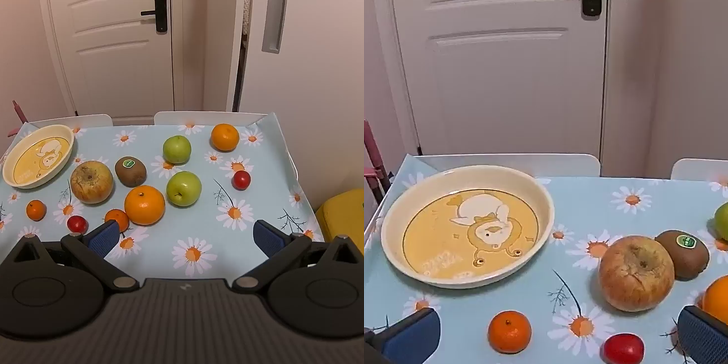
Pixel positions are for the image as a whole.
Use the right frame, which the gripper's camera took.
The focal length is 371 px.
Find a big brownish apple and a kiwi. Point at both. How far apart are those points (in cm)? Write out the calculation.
Big brownish apple: pixel (636, 273), depth ≈ 31.7 cm
Kiwi: pixel (684, 254), depth ≈ 36.5 cm
Difference across the image ≈ 6.2 cm
Depth difference = 36.5 - 31.7 = 4.8 cm
Distance = √(difference across the image² + depth difference²) = √(6.2² + 4.8²) = 7.8 cm
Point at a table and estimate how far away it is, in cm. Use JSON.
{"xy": [712, 191], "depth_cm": 49.5}
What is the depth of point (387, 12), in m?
1.061
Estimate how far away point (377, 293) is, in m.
0.363
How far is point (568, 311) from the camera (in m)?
0.356
